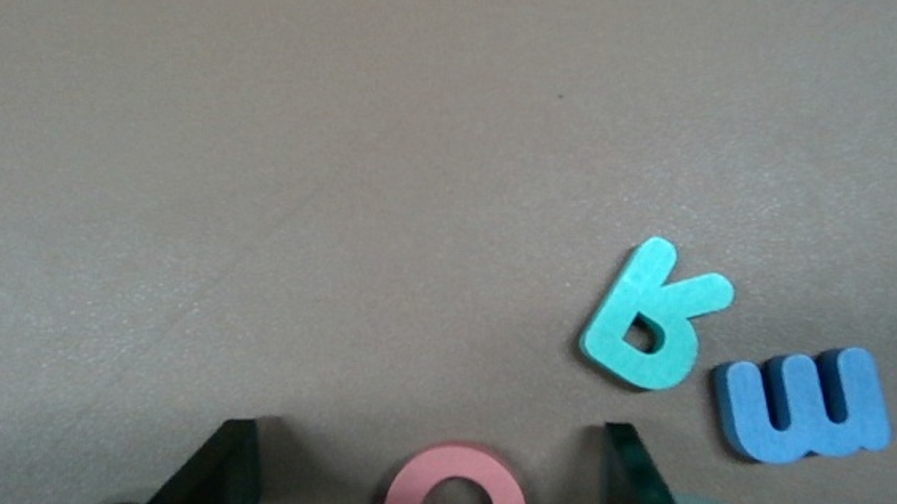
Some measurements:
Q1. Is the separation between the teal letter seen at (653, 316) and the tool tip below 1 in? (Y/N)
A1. N

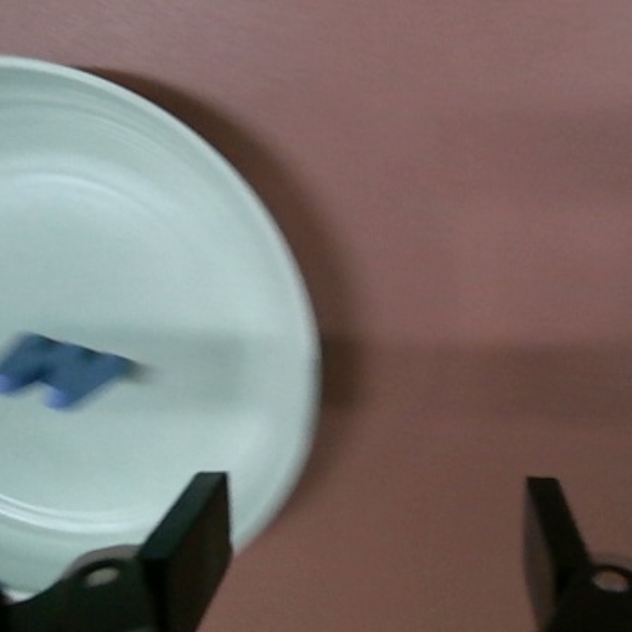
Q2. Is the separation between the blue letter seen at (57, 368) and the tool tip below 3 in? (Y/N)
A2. N

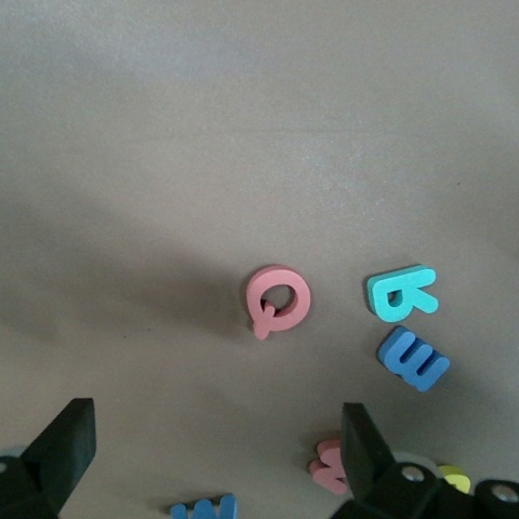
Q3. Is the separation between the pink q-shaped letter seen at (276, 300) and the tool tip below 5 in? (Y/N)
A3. Y

